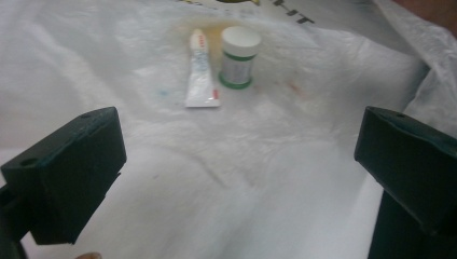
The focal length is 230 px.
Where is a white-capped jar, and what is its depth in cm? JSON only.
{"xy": [241, 40], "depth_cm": 23.2}
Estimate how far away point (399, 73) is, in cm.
31.5
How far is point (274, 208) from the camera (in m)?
0.18
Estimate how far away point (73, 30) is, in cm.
29.3
